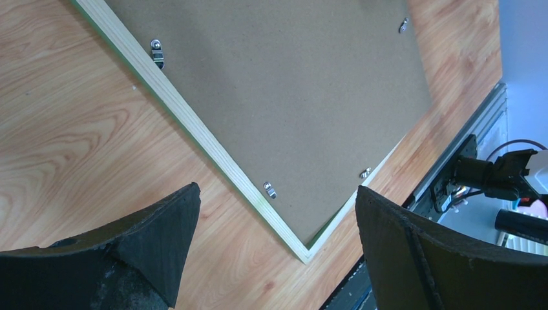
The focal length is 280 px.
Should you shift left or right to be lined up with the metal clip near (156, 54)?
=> Left.
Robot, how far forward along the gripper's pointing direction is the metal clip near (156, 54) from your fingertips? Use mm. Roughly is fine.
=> 129 millimetres.
